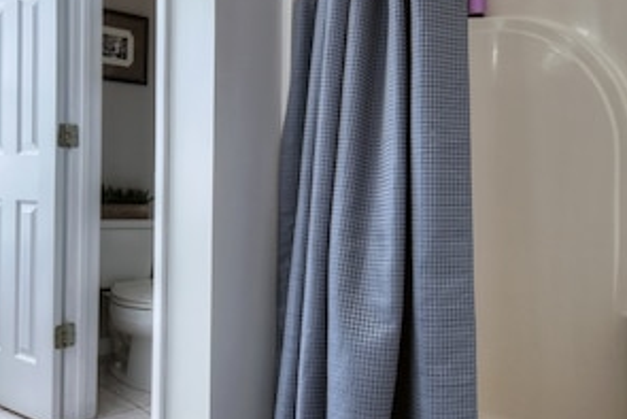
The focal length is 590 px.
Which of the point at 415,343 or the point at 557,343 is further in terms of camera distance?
the point at 557,343

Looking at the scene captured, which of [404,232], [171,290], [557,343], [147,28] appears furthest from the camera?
[147,28]

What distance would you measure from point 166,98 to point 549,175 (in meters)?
1.27

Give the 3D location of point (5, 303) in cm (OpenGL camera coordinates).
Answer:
(-124, -37, -232)

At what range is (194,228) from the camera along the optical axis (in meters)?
1.61

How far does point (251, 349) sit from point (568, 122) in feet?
4.04

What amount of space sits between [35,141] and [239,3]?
1.10 metres

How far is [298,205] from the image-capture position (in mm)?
1607

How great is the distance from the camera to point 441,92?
4.41ft

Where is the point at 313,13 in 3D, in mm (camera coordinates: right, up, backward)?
(-4, 557, -1628)

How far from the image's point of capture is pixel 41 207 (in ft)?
7.11

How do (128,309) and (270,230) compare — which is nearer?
(270,230)

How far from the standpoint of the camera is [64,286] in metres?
2.20

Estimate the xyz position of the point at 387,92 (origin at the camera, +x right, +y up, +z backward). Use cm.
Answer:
(17, 28, -139)

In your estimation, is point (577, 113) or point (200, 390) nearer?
point (200, 390)

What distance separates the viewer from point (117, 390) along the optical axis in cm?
267

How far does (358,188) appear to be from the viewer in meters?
1.44

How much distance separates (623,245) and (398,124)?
3.14 ft

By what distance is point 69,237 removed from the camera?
2.19m

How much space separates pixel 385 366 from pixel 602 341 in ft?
2.99

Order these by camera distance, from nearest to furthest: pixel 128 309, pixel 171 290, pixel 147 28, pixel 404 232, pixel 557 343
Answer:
pixel 404 232 < pixel 171 290 < pixel 557 343 < pixel 128 309 < pixel 147 28

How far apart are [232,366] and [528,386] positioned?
1046 mm

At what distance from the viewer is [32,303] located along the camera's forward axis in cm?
223
